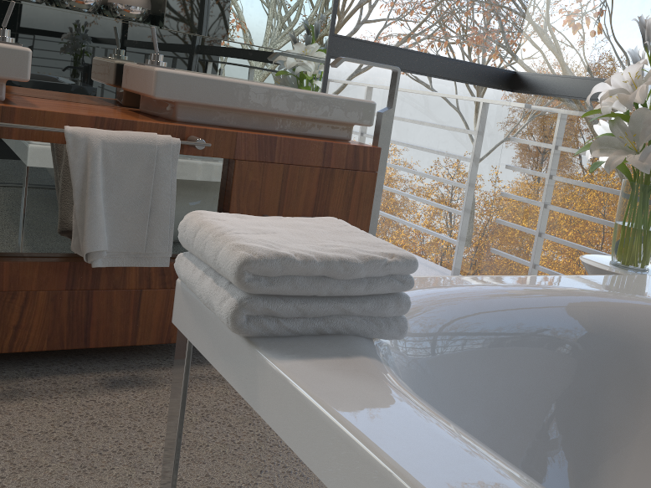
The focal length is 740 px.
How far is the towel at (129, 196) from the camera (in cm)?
196.6
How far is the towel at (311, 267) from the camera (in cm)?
123.3
